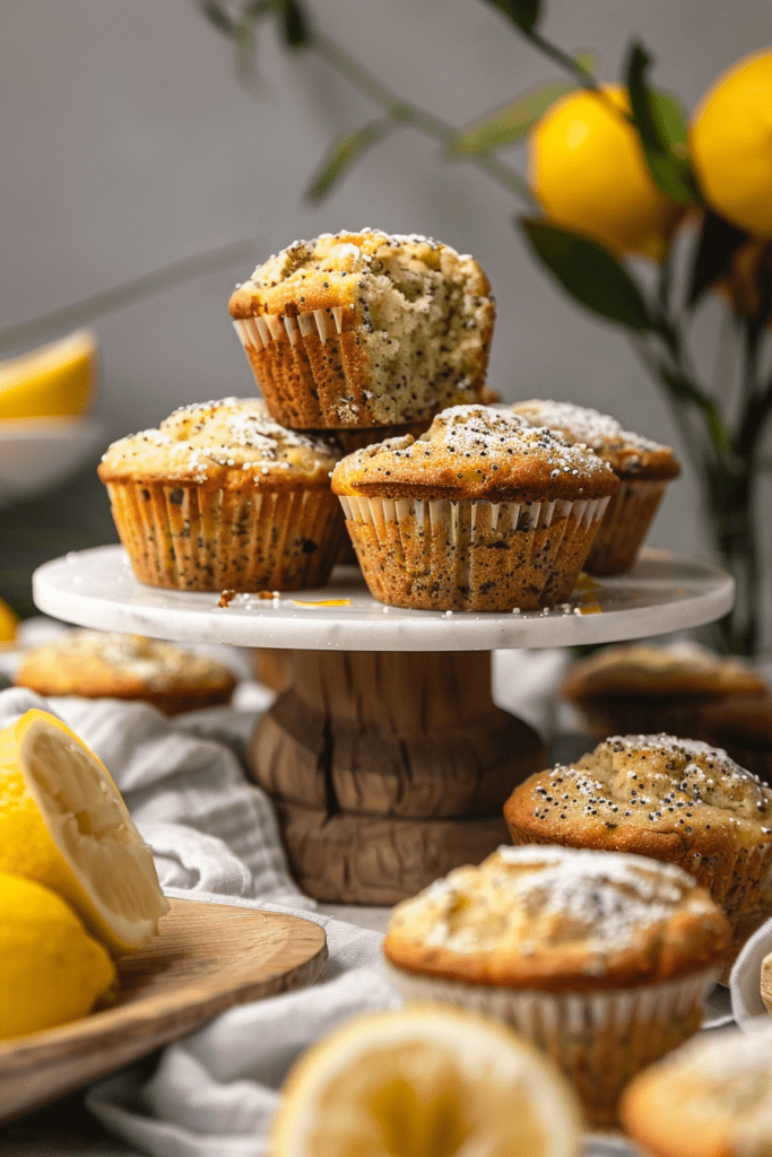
* **depth order the yellow lemon on branch at x=599, y=175 vs the cake stand top plate at x=374, y=622 - farther:** yellow lemon on branch
* **depth order the white paper muffin liner at x=583, y=1025 vs the spot at pixel x=627, y=754 - farther:** spot at pixel x=627, y=754
* **depth order the spot at pixel x=183, y=808 vs the golden brown muffin crust at x=557, y=922 - farther:** spot at pixel x=183, y=808
* **depth order the spot at pixel x=463, y=893 vs the spot at pixel x=468, y=840 - farther:** spot at pixel x=468, y=840
* **estimated 3D distance, the cake stand top plate at x=374, y=622 to the golden brown muffin crust at x=557, y=922 (centimeters):** 14
* **line length the white paper muffin liner at x=583, y=1025 to the yellow lemon on branch at x=599, y=175 (centimeters):** 39
